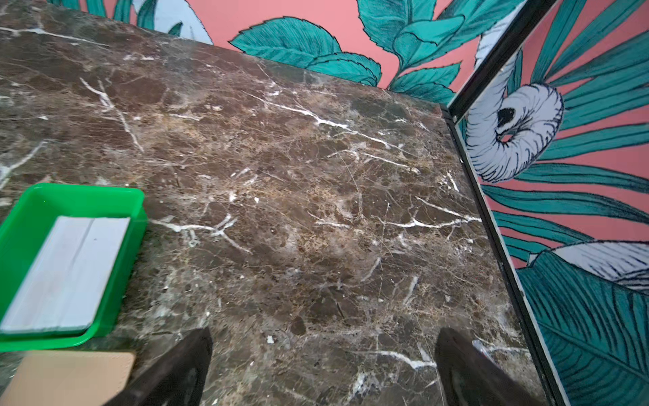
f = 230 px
For the fingers to line up with the green plastic tray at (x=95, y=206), the hand should shift 22.7 cm to the left.
Using the gripper's own axes, the move from the fingertips to the tan card holder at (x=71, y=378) is 20.5 cm to the left, 10.9 cm down and 4.3 cm forward.
The green plastic tray has a depth from the camera of 22.6 cm.
